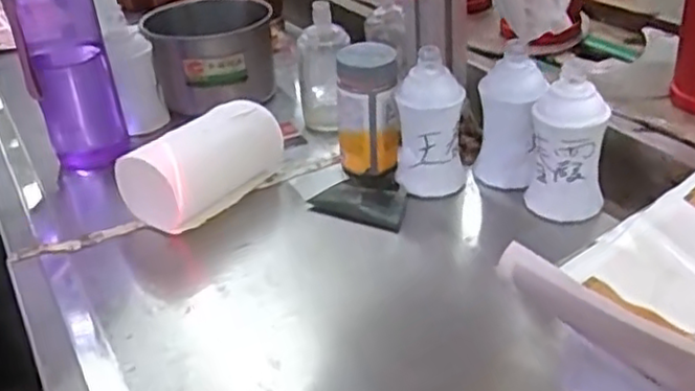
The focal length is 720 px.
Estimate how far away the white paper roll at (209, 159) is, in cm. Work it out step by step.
Endpoints: (126, 207), (280, 127)
Real span ≈ 14.7 cm
Apparent span = sqrt((280 - 126)^2 + (207 - 127)^2) = 174 px
Distance = focal length * real span / apparent span = 720 * 14.7 / 174 = 60.8 cm
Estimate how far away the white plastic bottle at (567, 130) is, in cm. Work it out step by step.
Endpoints: (575, 57), (561, 222)
Real span ≈ 12.8 cm
Apparent span = sqrt((575 - 561)^2 + (222 - 57)^2) = 166 px
Distance = focal length * real span / apparent span = 720 * 12.8 / 166 = 55.5 cm
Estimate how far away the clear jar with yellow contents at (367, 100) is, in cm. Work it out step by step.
Endpoints: (366, 41), (370, 173)
Real span ≈ 11.6 cm
Apparent span = sqrt((370 - 366)^2 + (173 - 41)^2) = 132 px
Distance = focal length * real span / apparent span = 720 * 11.6 / 132 = 63.3 cm
